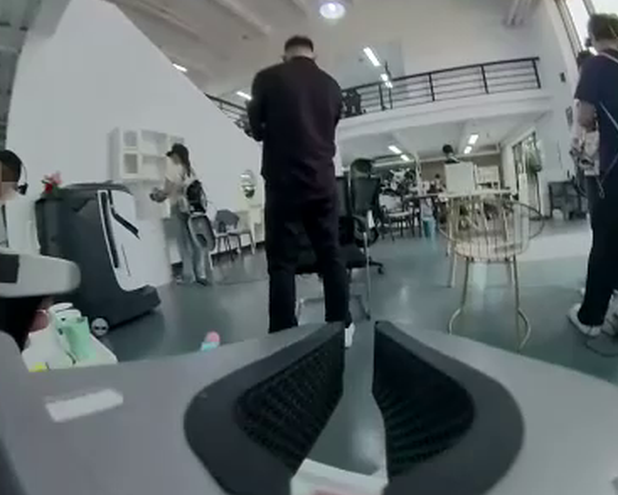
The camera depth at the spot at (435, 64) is 4.31 metres.
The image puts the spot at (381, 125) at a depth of 5.27 metres.
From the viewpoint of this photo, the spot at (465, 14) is 3.54 metres away.
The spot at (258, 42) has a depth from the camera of 6.15 metres.
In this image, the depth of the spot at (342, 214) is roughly 1.85 metres.
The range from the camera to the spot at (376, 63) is 5.28 metres.
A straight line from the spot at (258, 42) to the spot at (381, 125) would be 4.69 metres long.
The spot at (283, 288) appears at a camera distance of 1.29 metres.
